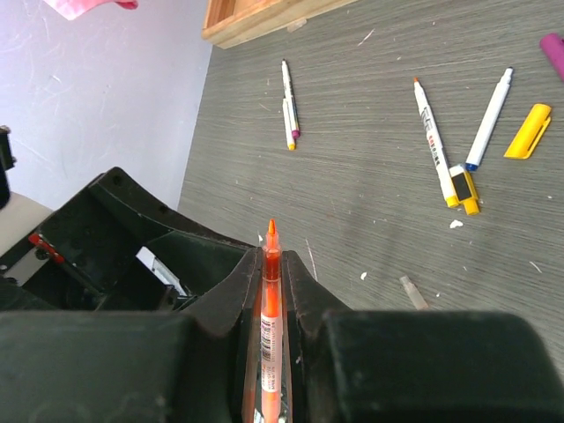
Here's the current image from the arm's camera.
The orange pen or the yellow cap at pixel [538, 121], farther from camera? the yellow cap
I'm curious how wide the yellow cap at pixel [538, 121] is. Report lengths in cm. 1.5 centimetres
